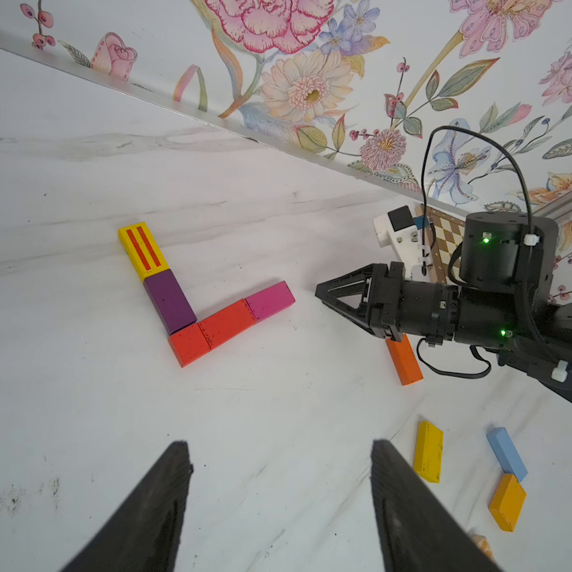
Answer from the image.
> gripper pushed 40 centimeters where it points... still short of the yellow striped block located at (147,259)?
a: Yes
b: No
b
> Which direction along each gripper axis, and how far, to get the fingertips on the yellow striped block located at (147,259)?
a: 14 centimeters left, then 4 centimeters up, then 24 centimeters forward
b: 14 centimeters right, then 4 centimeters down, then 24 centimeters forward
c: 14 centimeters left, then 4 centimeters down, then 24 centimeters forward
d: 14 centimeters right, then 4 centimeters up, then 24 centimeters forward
c
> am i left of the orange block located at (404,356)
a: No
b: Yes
b
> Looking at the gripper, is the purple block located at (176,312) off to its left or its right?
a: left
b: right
a
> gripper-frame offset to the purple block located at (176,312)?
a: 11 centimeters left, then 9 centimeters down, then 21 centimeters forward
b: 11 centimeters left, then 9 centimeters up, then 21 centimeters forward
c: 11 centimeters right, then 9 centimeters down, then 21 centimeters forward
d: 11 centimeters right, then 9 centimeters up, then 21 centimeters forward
a
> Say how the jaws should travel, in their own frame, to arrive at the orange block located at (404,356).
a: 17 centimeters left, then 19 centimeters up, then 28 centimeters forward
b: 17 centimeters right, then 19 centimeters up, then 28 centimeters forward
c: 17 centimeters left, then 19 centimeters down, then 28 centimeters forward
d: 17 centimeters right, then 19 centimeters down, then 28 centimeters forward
d
